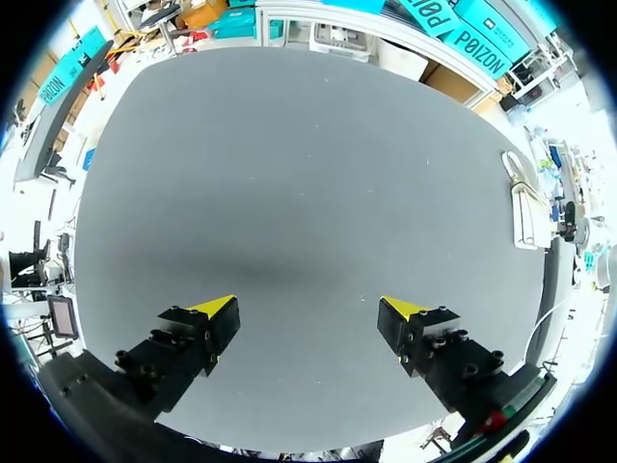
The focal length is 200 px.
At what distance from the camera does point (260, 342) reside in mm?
203

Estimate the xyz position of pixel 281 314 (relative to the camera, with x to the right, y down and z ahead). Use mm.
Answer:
(-29, 94, 210)

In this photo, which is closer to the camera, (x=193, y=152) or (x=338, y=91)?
(x=193, y=152)

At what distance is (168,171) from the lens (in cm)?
21.1

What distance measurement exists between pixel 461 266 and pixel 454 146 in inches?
8.17

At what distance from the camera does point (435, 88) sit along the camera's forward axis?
2.680 ft

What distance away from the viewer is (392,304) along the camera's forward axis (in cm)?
9.3

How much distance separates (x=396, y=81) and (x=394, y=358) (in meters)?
0.449

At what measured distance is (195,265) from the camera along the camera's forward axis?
0.670 feet

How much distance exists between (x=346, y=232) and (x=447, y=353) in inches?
7.22

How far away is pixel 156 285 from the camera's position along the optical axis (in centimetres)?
19.5

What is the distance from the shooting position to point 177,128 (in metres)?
0.218

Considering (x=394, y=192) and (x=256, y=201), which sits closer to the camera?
(x=256, y=201)

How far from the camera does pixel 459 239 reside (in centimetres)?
24.8

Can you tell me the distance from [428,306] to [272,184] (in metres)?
0.258

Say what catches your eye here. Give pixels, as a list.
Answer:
- handbag (525,217)

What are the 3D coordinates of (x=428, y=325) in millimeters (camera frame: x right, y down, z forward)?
(46, 37, 62)
